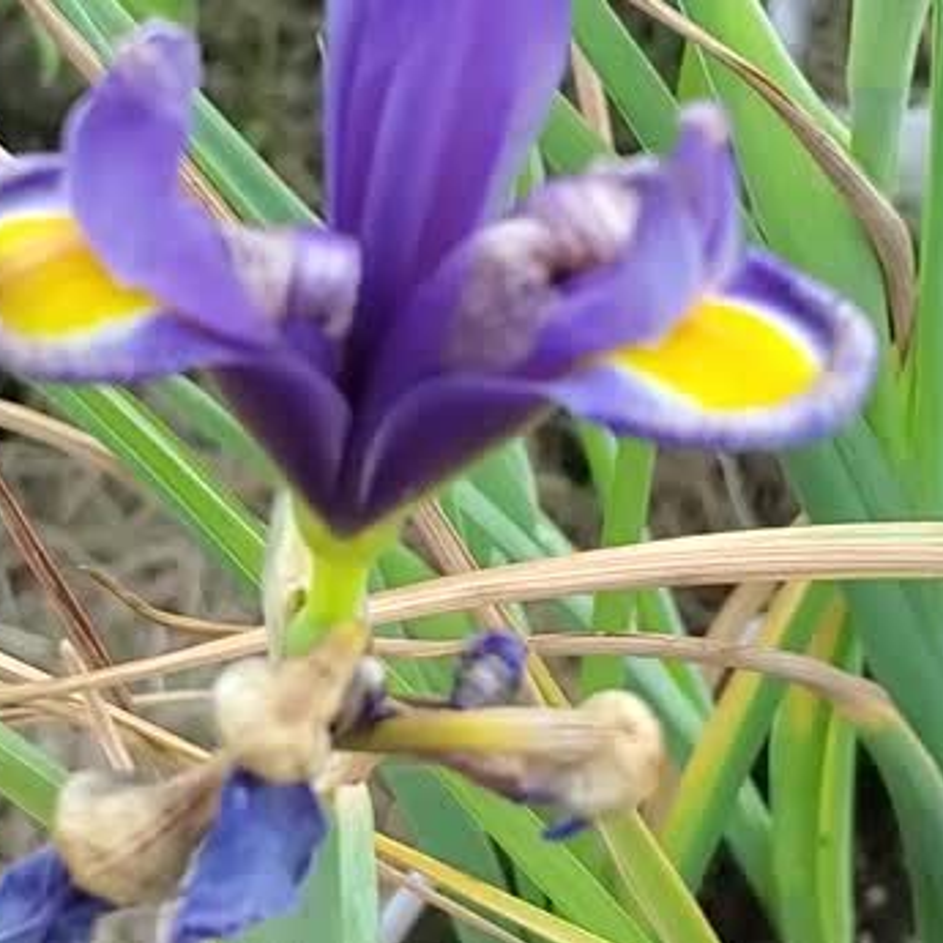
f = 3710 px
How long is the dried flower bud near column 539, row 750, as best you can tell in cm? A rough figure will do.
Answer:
3
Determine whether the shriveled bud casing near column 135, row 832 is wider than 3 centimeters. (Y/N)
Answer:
N.
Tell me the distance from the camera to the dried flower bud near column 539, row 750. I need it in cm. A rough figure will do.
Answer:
37
